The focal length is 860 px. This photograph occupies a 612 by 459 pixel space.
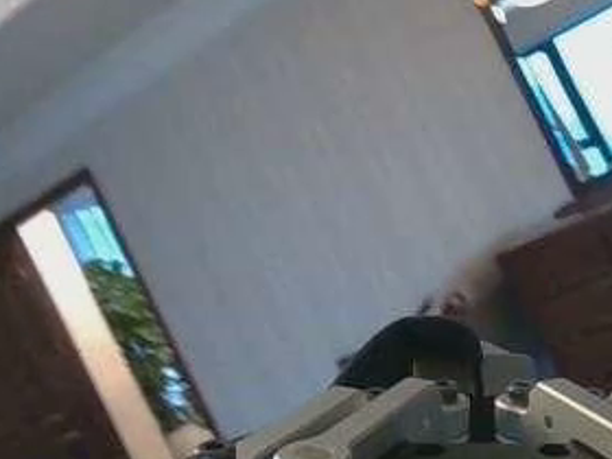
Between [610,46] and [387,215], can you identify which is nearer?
[610,46]

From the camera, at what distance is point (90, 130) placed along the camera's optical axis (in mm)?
4561

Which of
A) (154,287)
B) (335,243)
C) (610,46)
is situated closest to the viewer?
(610,46)

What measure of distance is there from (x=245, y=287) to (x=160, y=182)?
68.2 cm

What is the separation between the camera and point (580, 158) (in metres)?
3.222

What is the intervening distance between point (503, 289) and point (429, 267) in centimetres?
67.9

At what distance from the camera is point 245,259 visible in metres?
4.249

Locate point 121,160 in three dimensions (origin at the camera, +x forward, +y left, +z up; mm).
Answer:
(4502, 921, 356)

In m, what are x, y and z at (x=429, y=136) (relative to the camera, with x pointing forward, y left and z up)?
(3.566, -0.522, 0.392)

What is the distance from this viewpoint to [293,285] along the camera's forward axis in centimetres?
414.7

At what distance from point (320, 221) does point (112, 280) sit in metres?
1.425

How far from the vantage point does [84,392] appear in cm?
514.4

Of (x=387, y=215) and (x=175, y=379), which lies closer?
(x=387, y=215)

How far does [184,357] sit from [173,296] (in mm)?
335

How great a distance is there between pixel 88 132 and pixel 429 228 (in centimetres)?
192.8

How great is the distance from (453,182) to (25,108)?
2319 mm

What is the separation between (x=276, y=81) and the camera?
152.96 inches

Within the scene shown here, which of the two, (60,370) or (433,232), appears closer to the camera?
(433,232)

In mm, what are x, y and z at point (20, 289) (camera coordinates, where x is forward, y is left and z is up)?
(5120, 1584, -329)

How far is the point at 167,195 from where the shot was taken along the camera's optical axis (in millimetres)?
4408

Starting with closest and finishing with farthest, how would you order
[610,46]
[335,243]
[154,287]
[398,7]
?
[610,46] → [398,7] → [335,243] → [154,287]

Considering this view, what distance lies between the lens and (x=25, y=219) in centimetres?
504.7

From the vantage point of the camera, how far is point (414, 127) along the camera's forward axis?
141.39 inches
